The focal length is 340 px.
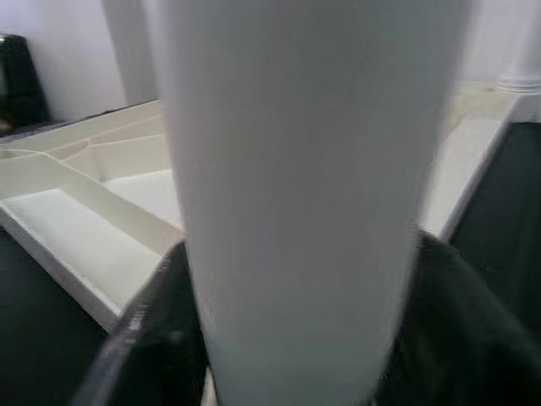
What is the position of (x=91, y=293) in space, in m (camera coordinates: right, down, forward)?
(-0.080, 0.044, 0.152)

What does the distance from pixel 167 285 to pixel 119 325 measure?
0.034 ft

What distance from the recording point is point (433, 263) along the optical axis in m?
0.065

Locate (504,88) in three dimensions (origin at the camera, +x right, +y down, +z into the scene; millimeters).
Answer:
(257, -117, 373)

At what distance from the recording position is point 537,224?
0.642ft

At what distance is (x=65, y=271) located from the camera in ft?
0.545

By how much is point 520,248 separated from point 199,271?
18.8cm

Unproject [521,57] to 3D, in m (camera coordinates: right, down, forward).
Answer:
(0.272, -0.150, 0.370)

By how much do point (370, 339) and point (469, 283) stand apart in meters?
0.022

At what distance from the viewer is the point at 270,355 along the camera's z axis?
5.7 cm

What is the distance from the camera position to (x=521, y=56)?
1.217 feet

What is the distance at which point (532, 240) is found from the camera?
0.183 m

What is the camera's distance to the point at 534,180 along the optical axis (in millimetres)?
243

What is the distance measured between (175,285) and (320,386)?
31 mm

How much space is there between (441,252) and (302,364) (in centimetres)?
3.5

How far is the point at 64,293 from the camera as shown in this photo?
0.169 metres

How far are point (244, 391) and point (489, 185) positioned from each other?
243 millimetres

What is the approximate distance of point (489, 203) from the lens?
0.218m
